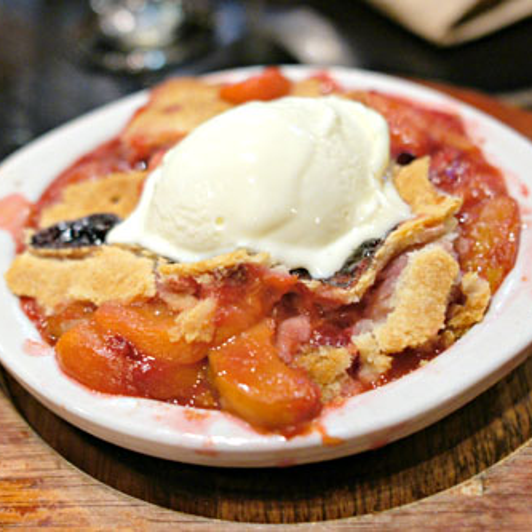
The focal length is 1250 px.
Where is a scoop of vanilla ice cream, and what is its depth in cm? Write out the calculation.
Position in the image: (273, 186)
Opposite edges: (107, 237), (385, 166)
Size in the image = √((385 - 107)² + (237 - 166)²) = 287 px
Physical size ≈ 6.5 cm
Depth = focal length × physical size / size in the image = 1250 × 6.5 / 287 = 28.3 cm
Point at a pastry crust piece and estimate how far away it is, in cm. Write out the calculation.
Position in the image: (82, 277)
Opposite edges: (5, 278), (154, 275)
Size in the image = √((154 - 5)² + (278 - 275)²) = 149 px
Physical size ≈ 3.4 cm
Depth = focal length × physical size / size in the image = 1250 × 3.4 / 149 = 28.5 cm
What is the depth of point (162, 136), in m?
0.318
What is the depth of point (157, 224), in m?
0.292
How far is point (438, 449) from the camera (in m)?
0.272
